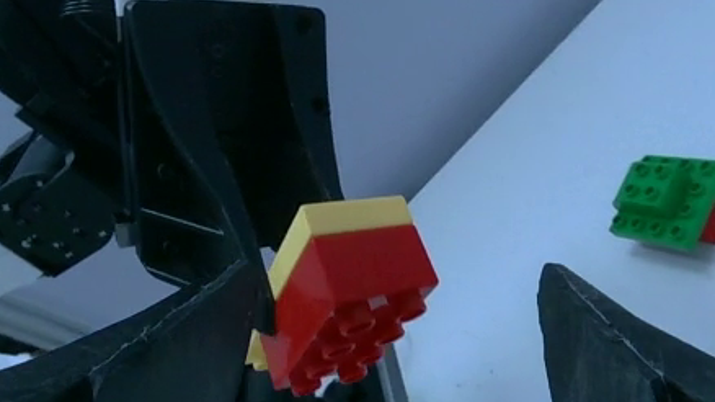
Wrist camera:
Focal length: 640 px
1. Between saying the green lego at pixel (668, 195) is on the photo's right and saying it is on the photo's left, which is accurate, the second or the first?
the first
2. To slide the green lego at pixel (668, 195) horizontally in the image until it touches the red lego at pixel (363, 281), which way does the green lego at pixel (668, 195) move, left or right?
left
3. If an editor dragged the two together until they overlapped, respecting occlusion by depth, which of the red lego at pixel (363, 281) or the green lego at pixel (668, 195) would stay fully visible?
the red lego
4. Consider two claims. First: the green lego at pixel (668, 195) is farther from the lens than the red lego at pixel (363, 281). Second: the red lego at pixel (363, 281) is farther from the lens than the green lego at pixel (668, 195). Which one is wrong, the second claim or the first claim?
the second claim
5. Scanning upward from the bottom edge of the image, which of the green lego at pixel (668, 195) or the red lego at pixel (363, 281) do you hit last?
the green lego
